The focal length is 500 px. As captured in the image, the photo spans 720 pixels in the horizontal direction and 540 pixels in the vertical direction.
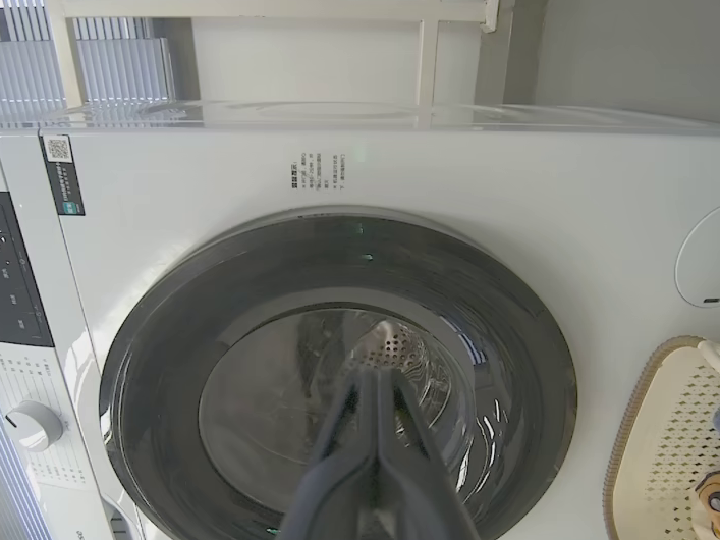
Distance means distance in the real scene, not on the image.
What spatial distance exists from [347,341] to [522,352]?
17.8 cm

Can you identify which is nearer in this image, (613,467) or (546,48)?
(613,467)

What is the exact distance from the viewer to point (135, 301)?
461 millimetres

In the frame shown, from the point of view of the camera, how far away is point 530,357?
1.543 feet

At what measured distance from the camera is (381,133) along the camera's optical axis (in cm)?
42.1

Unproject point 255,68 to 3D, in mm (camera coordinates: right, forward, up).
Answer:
(-248, 1235, 480)

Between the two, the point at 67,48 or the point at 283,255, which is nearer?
the point at 283,255

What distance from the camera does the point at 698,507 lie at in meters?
0.500

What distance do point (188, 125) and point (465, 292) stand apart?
27.5 cm

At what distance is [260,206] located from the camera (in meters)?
0.437

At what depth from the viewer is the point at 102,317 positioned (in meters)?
0.468

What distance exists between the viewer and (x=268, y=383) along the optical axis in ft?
1.758

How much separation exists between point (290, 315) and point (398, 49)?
0.965m

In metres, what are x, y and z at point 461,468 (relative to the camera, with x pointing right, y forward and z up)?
(0.114, 0.549, -0.221)

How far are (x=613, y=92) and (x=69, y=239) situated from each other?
79.7 centimetres

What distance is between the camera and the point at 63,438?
524mm

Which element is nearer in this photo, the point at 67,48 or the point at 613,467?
the point at 613,467

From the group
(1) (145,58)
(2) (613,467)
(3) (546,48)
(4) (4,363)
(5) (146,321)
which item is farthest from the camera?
(1) (145,58)

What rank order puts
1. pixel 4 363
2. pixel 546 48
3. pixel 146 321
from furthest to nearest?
pixel 546 48, pixel 4 363, pixel 146 321

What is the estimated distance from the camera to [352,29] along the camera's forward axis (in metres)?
1.207

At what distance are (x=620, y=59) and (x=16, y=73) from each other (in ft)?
4.284

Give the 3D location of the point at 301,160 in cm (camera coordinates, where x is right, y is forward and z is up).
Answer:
(-4.7, 42.5, 9.0)

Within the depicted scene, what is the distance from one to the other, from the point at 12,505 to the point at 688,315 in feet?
6.641
